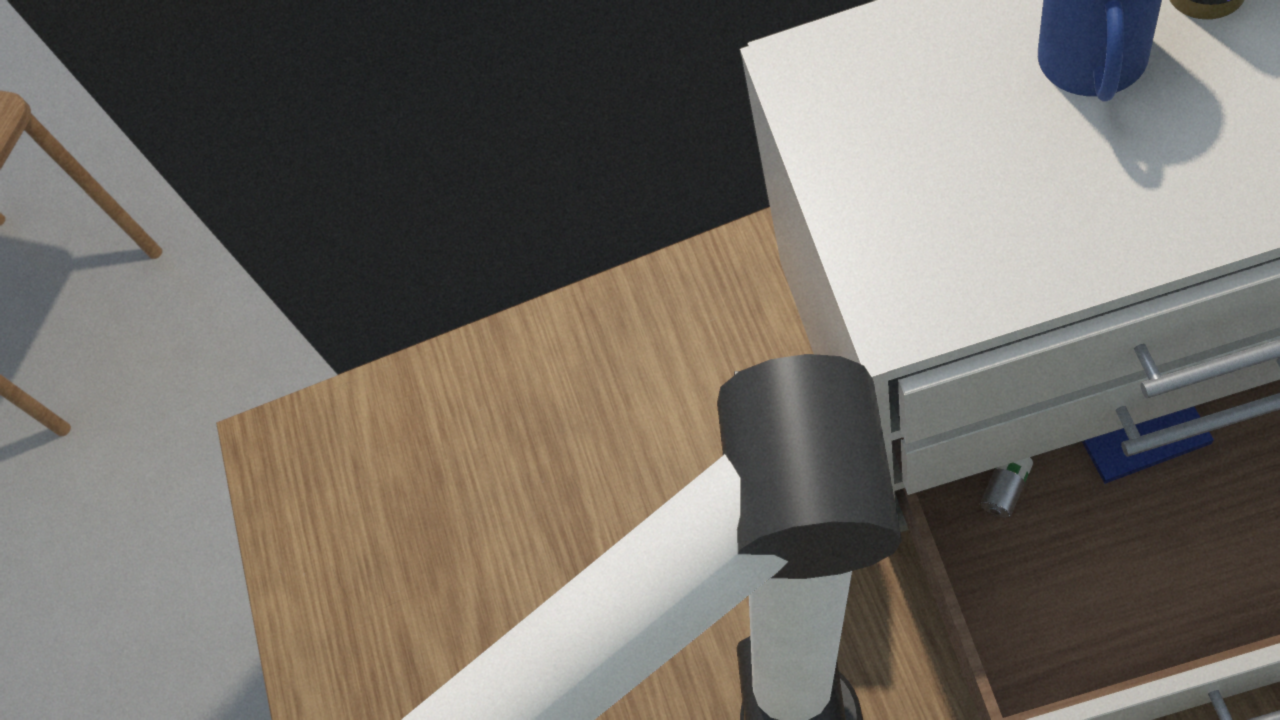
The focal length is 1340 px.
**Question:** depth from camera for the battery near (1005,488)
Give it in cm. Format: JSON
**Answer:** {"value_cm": 106.8}

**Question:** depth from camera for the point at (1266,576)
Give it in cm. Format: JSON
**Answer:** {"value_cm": 102.6}

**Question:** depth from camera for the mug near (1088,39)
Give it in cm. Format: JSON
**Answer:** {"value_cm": 85.8}

